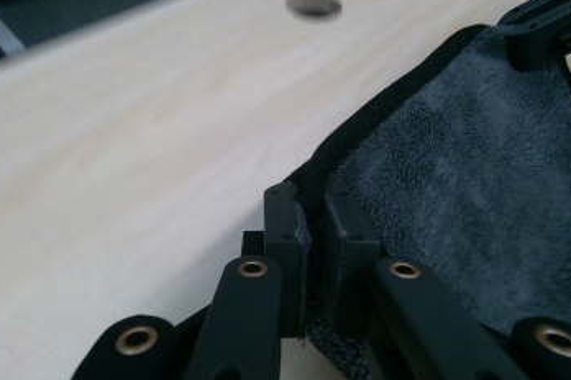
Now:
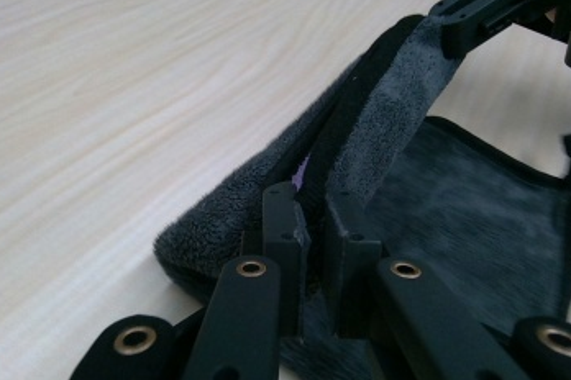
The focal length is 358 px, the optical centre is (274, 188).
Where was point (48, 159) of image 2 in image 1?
hidden
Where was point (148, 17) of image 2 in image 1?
[321, 55]
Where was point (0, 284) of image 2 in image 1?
out of view
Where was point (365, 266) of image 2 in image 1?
on the gripper
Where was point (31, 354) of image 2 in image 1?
out of view
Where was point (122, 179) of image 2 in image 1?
hidden
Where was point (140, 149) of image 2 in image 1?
hidden
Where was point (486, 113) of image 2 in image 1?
out of view
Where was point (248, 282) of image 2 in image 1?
on the gripper
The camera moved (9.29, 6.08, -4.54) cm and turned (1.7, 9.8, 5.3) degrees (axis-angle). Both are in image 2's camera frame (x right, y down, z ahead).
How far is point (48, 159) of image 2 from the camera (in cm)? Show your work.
Match in image 1: hidden, so can't triangulate
Depth by eye ~ 20.9 cm
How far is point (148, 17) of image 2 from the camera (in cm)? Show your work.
Match in image 1: (321, 55)
Lens distortion: small
With the camera's turn undone = (321, 55) rotated by (-1.7, -9.8, -5.3) degrees = (248, 67)
Parallax in x = 248 - 148 = 100 px
Pixels from centre = 248 - 274 = -26 px
Depth = (focal length * move right - pixels from centre * move ahead) / parallax = (358 * 9.29 - (-26) * (-4.54)) / 100 = (3325.82 - 118.04) / 100 = 3207.78 / 100 = 32.1 cm
